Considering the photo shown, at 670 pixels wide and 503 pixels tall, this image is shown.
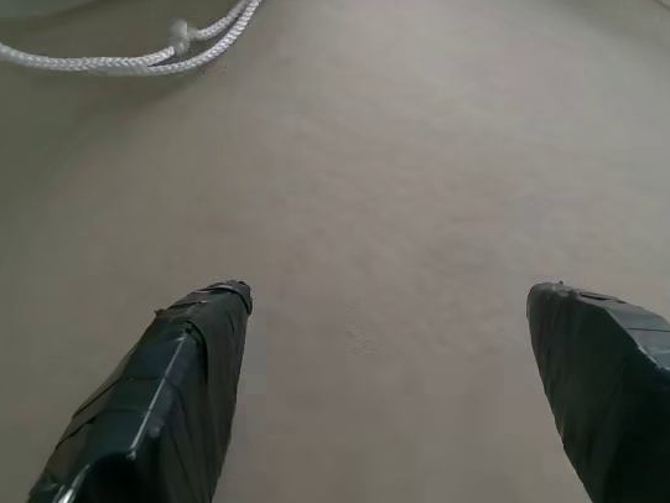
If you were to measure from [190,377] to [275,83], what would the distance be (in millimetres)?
164

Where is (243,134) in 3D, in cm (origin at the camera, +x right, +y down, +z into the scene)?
(-3.5, -4.5, 18.5)

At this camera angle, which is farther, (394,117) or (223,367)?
(394,117)

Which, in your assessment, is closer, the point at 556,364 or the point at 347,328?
the point at 556,364

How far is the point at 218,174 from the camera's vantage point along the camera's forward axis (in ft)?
0.565

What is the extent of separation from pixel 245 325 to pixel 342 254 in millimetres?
68

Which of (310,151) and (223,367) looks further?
(310,151)

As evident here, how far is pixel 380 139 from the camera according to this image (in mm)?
196

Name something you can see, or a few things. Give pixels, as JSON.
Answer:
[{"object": "cord", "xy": [174, 45]}]

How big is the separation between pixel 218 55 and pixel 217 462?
17.5 centimetres

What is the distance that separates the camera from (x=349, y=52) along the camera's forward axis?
22.5 cm

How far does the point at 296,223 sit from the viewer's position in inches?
6.49

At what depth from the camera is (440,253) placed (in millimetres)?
168

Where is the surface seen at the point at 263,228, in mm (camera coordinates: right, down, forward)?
(-24, -8, 162)

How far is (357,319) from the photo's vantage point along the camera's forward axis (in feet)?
0.483

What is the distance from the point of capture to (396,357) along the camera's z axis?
5.52 inches

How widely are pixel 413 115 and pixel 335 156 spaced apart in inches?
1.74

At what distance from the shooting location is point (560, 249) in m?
0.178
